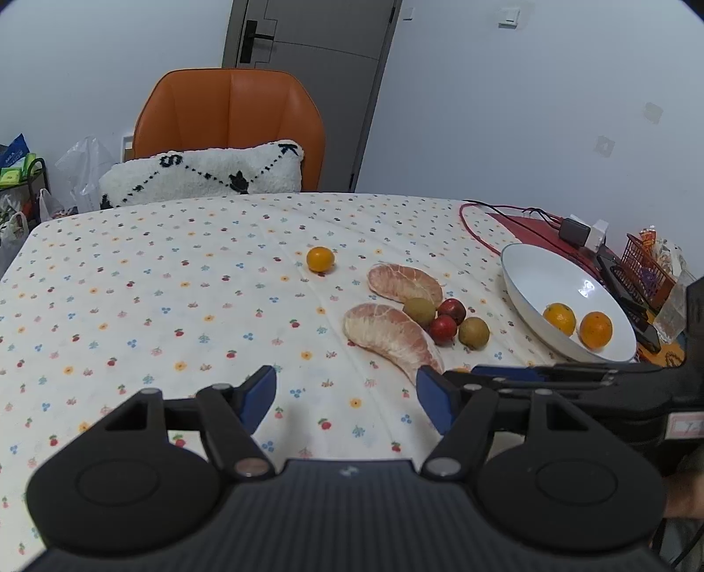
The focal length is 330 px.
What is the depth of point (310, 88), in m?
1.50
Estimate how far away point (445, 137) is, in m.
1.25
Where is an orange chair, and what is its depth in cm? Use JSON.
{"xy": [229, 127], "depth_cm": 71.2}
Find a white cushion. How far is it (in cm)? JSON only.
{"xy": [202, 175], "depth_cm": 60.6}
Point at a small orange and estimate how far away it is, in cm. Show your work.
Pixel: (320, 258)
Endpoints: (306, 259), (334, 259)
Span in pixels = 334 - 306 = 28 px
Physical span ≈ 2.6 cm
Depth = focal length · physical span / span in pixels = 330 · 2.6 / 28 = 30.6 cm
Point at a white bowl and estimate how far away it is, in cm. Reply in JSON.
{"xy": [527, 273], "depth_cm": 37.2}
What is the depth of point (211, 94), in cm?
64.1
